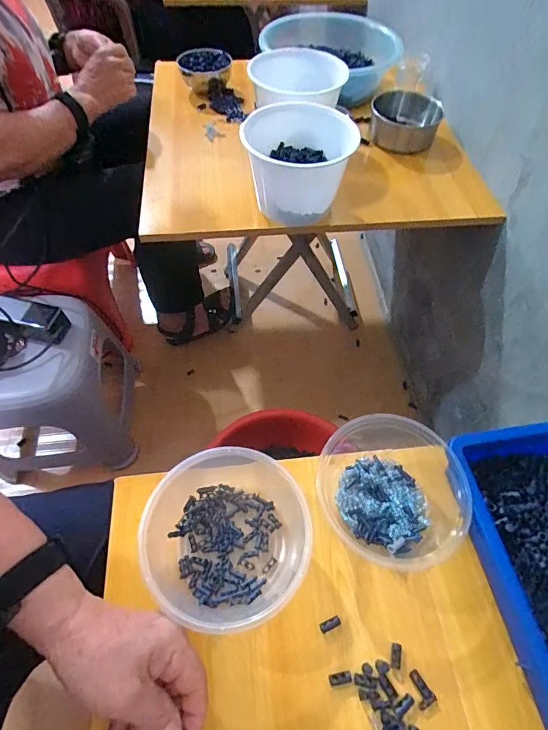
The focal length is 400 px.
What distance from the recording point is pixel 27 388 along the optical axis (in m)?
0.743

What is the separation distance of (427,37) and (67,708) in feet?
5.541

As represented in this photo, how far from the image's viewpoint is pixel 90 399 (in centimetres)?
78.3

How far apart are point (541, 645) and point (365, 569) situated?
151 mm

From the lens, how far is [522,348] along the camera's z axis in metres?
0.663

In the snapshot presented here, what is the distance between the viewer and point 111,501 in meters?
0.418

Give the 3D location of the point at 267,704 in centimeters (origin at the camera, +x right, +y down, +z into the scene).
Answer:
(-0.5, 27.4, 32.6)

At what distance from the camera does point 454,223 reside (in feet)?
2.176

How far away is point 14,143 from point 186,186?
0.278 metres

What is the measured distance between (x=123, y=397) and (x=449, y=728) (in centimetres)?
94.0

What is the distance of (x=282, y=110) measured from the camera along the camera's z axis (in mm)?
610

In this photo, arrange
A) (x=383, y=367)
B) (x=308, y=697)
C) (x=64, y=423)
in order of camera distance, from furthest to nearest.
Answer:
(x=383, y=367) > (x=64, y=423) > (x=308, y=697)

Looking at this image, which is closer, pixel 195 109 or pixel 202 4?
pixel 195 109

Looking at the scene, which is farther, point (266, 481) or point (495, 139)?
point (495, 139)

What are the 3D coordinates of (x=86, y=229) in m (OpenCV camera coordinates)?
(-0.413, -0.299, 0.891)

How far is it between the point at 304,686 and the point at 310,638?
0.033m

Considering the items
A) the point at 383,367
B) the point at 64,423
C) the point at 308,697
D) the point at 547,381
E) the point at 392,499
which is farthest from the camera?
the point at 383,367

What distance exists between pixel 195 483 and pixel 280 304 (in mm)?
854

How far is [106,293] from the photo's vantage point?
1025 mm

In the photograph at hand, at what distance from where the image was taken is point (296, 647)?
347 mm

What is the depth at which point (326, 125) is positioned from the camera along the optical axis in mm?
651

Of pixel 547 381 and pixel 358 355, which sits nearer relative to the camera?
pixel 547 381

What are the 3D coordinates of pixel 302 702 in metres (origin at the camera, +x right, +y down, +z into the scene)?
(0.023, 0.273, 0.326)
